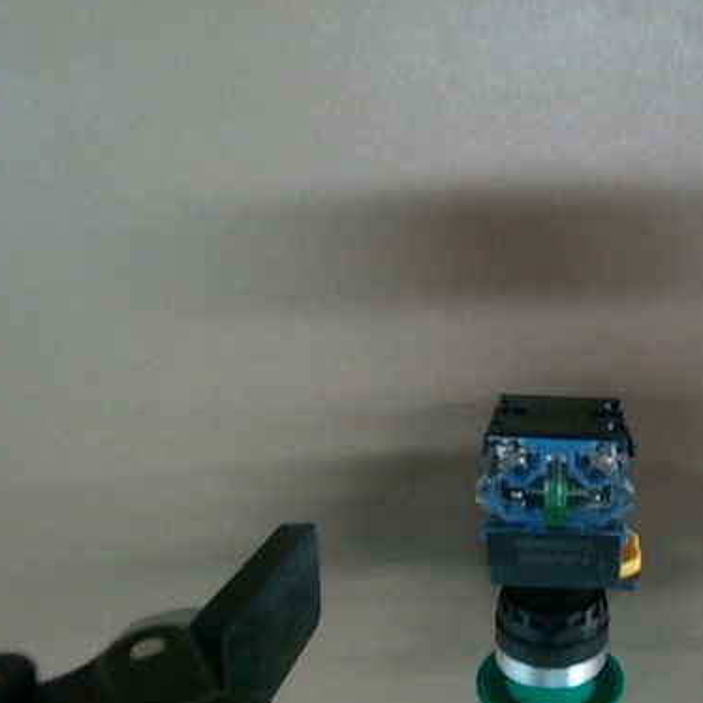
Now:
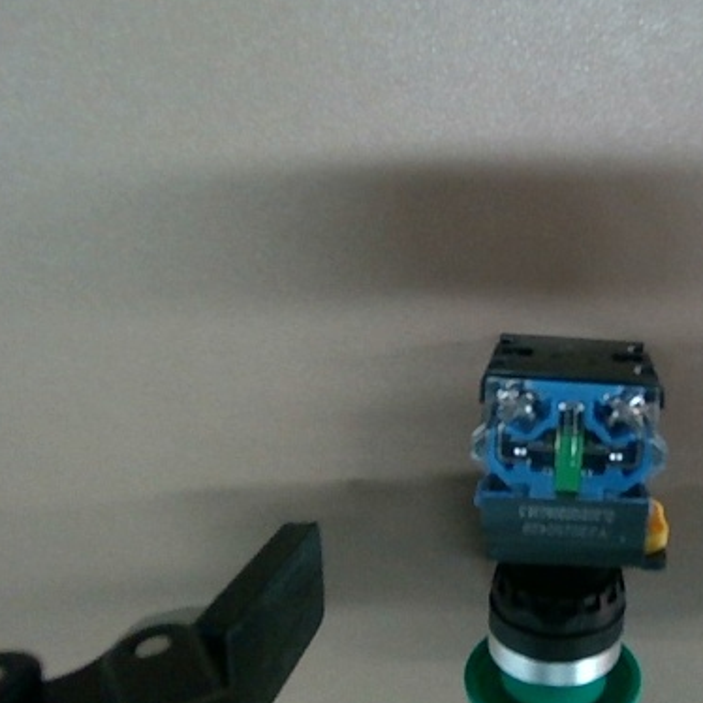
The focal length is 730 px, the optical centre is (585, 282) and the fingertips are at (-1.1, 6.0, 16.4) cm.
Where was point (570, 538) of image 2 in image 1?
[559, 565]
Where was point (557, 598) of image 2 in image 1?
[549, 615]
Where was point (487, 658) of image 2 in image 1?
[494, 667]
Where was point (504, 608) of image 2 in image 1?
[507, 623]
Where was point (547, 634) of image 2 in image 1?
[543, 645]
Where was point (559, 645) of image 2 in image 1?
[553, 654]
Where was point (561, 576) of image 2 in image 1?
[552, 596]
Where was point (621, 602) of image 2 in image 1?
[604, 617]
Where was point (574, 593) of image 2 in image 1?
[563, 610]
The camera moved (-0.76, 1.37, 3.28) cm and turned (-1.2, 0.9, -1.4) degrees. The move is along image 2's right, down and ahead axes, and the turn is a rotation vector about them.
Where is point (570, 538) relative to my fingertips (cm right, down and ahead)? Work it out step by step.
Match in image 1: (559, 565)
Lens distortion: small
Without the rotation = (559, 565) rotated by (1.2, -0.9, 1.4) degrees = (541, 547)
Disparity in x = 541 - 570 = -29 px
Pixels from centre = 541 - 585 = -44 px
Depth = (focal length · move right - pixels from centre · move ahead) / disparity = (730 · (-0.76) - (-44) · 3.28) / (-29) = (-554.8 - (-144.32)) / (-29) = -410.48 / (-29) = 14.2 cm
Right of the camera = (x - centre x) · depth / focal length = (570 - 585) · 14.2 / 730 = -0.3 cm
Down from the camera = (y - centre y) · depth / focal length = (538 - 282) · 14.2 / 730 = 5.0 cm
From the fingertips = (right, down, depth) - fingertips = (-0.3, 5.0, 14.2) - (-1.1, 6.0, 16.4) = (0.8, -1.0, -2.2) cm
Is that point where the fingertips would close? maybe
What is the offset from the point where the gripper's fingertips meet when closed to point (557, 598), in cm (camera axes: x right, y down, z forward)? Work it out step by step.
Match in image 1: (549, 615)
Lens distortion: small
Without the rotation = (549, 615) rotated by (1.2, -0.9, 1.4) degrees = (530, 596)
Disparity in x = 530 - 557 = -27 px
Pixels from centre = 530 - 585 = -55 px
Depth = (focal length · move right - pixels from centre · move ahead) / disparity = (730 · (-0.76) - (-55) · 3.28) / (-27) = (-554.8 - (-180.4)) / (-27) = -374.4 / (-27) = 13.9 cm
Right of the camera = (x - centre x) · depth / focal length = (557 - 585) · 13.9 / 730 = -0.5 cm
Down from the camera = (y - centre y) · depth / focal length = (598 - 282) · 13.9 / 730 = 6.0 cm
From the fingertips = (right, down, depth) - fingertips = (-0.5, 6.0, 13.9) - (-1.1, 6.0, 16.4) = (0.6, 0.0, -2.5) cm
Is that point where the fingertips would close? yes
